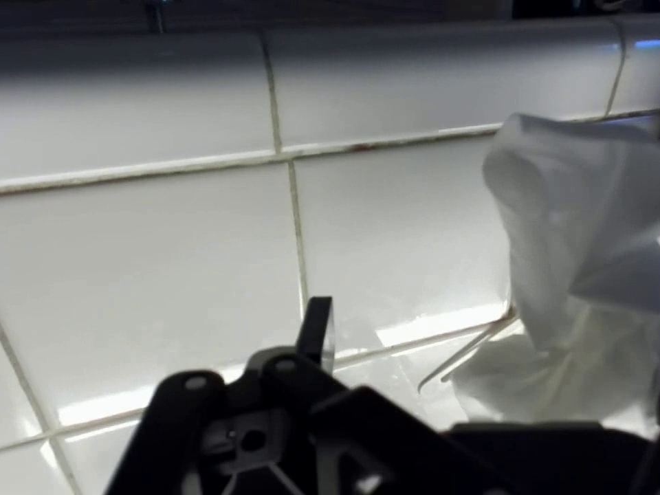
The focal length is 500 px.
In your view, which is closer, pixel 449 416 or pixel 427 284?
pixel 427 284

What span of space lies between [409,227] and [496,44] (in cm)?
8.2

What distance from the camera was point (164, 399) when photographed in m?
0.11

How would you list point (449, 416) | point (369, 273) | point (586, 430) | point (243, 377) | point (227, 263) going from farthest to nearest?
point (449, 416) > point (369, 273) > point (227, 263) > point (243, 377) > point (586, 430)

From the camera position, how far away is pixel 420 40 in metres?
0.19

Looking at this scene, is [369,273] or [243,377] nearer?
[243,377]

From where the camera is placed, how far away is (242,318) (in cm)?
21.6

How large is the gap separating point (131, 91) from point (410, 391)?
0.19 meters

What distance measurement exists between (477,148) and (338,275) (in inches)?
3.19

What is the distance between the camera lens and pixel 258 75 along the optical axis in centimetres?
17.6

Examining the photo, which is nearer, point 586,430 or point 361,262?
point 586,430

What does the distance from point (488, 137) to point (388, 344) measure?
10.9cm

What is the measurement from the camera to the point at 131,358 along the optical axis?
0.21 m

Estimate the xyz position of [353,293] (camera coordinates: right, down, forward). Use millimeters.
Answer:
(11, 21, 227)

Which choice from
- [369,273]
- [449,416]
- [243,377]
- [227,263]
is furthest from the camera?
[449,416]

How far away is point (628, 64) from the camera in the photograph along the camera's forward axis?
0.21m

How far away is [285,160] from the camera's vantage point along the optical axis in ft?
0.63

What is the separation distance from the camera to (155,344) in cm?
21.0

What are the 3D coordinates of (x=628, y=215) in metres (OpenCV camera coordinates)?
(0.077, -0.008, 0.123)

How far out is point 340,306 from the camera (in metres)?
0.23

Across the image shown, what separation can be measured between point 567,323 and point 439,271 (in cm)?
9.8

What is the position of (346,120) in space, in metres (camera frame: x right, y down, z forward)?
(0.007, -0.048, 0.190)
